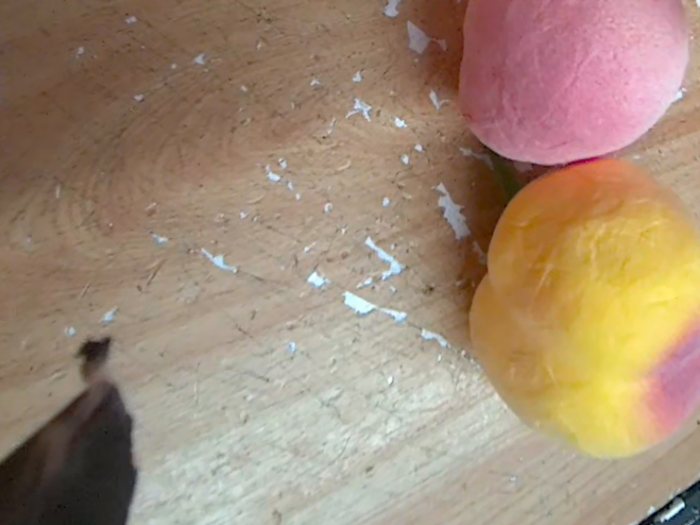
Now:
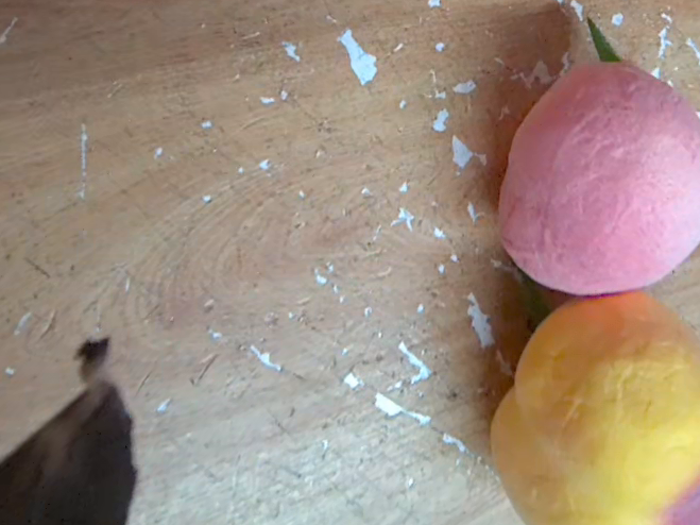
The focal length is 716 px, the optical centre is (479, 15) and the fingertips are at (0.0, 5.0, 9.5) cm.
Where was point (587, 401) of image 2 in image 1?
[559, 266]
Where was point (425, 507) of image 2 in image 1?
[408, 405]
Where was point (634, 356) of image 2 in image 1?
[607, 215]
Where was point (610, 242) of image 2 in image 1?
[571, 96]
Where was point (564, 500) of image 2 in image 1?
[543, 372]
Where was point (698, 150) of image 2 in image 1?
out of view
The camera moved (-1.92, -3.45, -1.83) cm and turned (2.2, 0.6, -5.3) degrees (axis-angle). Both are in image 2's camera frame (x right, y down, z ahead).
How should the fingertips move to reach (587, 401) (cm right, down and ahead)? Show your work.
Match in image 1: (559, 266)
Lens distortion: small, but non-square pixels can throw off triangulation
Depth by eye ~ 21.9 cm
Right of the camera ~ 3.3 cm
Down from the camera ~ 11.1 cm
Offset = (right, down, depth) - fingertips = (3.3, 11.1, 21.9) - (0.0, 5.0, 9.5) = (3.3, 6.1, 12.4) cm
Between the fingers? no
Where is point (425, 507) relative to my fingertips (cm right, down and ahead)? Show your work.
Match in image 1: (408, 405)
Lens distortion: small, but non-square pixels can throw off triangulation
Depth by eye ~ 25.5 cm
Right of the camera ~ -1.9 cm
Down from the camera ~ 16.4 cm
Offset = (right, down, depth) - fingertips = (-1.9, 16.4, 25.5) - (0.0, 5.0, 9.5) = (-1.9, 11.4, 16.0) cm
Between the fingers? no
